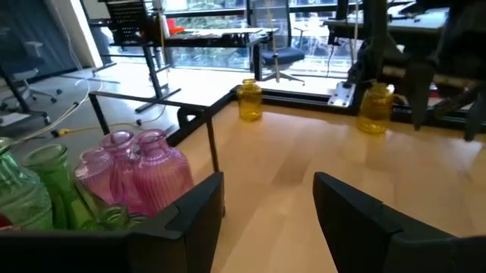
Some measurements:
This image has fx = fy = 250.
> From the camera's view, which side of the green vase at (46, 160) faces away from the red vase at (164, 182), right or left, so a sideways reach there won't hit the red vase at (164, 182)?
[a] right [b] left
b
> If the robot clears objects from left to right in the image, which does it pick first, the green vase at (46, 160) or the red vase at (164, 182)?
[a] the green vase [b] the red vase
a
